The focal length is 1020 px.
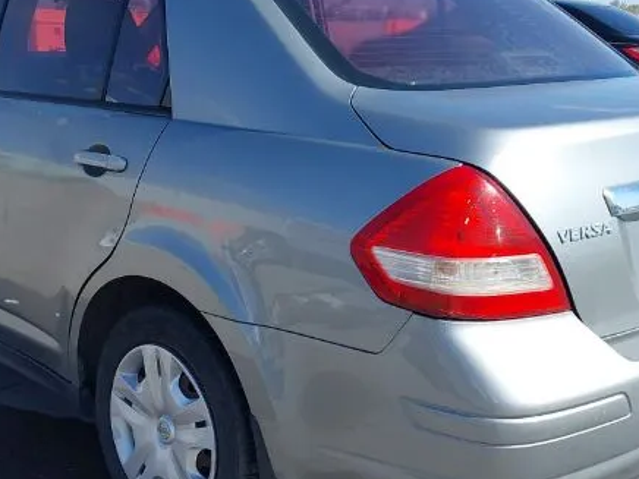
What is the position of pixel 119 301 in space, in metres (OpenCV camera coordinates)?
(-0.59, 0.18, 2.98)

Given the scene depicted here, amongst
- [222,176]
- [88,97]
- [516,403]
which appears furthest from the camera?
[88,97]

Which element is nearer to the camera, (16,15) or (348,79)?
(348,79)

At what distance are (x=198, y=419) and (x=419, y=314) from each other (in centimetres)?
82

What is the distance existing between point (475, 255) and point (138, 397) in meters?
1.19

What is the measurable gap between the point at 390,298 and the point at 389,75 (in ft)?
2.25

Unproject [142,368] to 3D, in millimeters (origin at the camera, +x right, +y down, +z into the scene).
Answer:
(-506, 369, 2908)

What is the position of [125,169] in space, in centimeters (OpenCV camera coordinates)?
(-54, -20, 282)

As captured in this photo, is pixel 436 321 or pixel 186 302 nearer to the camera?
pixel 436 321

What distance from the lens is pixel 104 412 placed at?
3.07m

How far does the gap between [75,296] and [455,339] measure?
1.33 meters

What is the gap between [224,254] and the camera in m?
2.54

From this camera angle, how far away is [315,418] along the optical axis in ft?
7.90

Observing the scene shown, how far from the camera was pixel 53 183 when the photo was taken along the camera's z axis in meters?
3.05

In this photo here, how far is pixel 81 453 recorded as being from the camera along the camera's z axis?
3.54 meters

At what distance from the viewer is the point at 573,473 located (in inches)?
90.8

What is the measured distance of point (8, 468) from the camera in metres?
3.41

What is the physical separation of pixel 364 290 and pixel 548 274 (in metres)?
0.41

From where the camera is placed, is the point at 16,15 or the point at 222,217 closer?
the point at 222,217

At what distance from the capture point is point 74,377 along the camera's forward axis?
3.19 m

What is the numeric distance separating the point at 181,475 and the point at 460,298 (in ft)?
3.54

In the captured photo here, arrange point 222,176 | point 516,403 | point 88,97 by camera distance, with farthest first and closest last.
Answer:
point 88,97
point 222,176
point 516,403

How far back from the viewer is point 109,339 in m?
2.98
